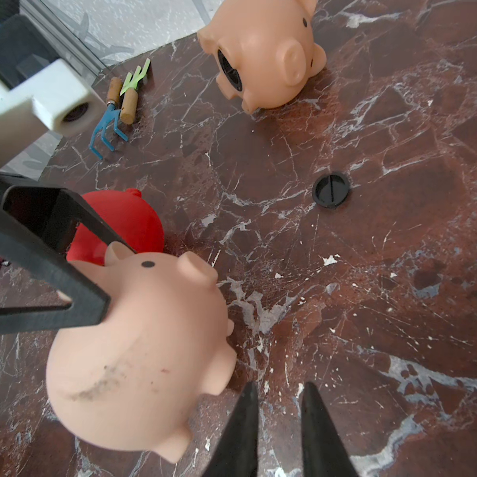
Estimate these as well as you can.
<question>Tell me how far into the scene the lone black plug at (330, 190) sits, measured from the camera. A rough figure will do.</question>
<answer>26 centimeters</answer>
<question>Teleop here, how wide is the lone black plug at (330, 190) so I can set the jaws? A rough figure will do.</question>
<answer>4 centimeters</answer>
